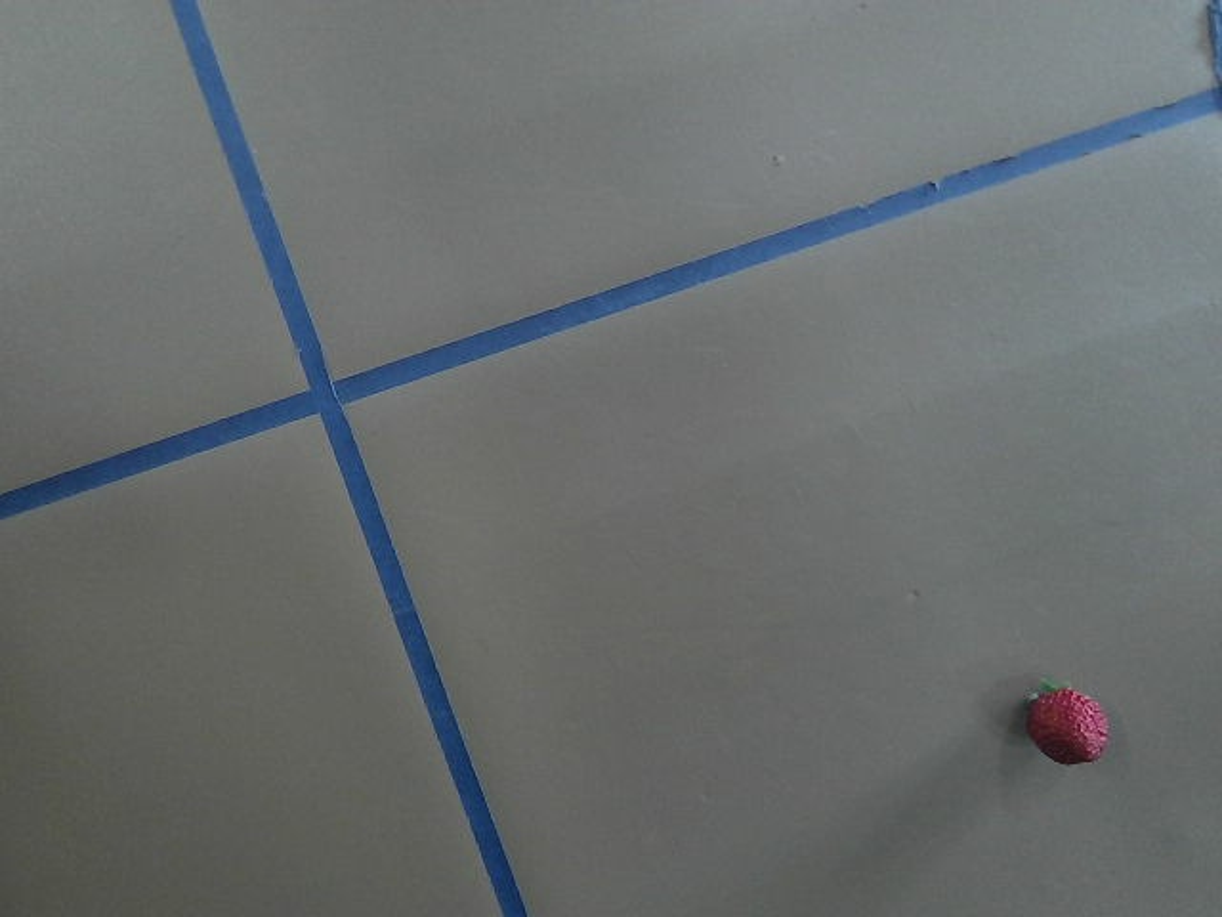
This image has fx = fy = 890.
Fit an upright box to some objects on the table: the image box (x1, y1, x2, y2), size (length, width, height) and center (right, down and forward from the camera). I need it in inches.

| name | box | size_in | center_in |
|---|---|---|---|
| red strawberry | [1027, 682, 1109, 764] | [1.1, 0.9, 1.2] | [7.3, 4.3, 14.5] |

